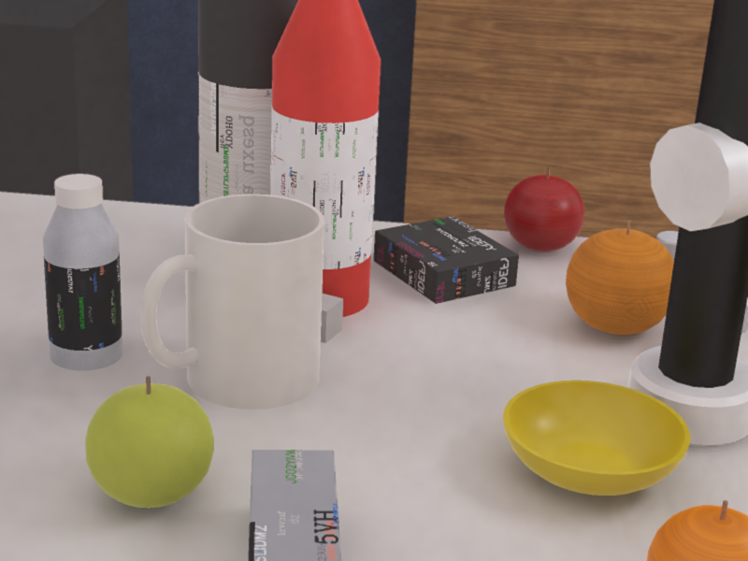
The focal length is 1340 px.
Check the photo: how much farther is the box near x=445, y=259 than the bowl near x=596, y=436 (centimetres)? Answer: 19.1
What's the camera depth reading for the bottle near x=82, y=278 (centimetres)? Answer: 87.2
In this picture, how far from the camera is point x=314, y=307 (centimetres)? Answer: 86.1
